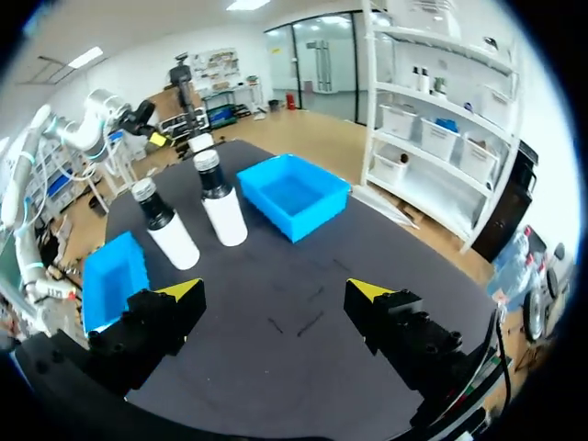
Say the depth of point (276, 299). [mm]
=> 309 mm
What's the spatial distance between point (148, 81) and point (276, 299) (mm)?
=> 4509 mm
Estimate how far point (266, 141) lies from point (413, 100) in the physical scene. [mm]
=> 2112 mm
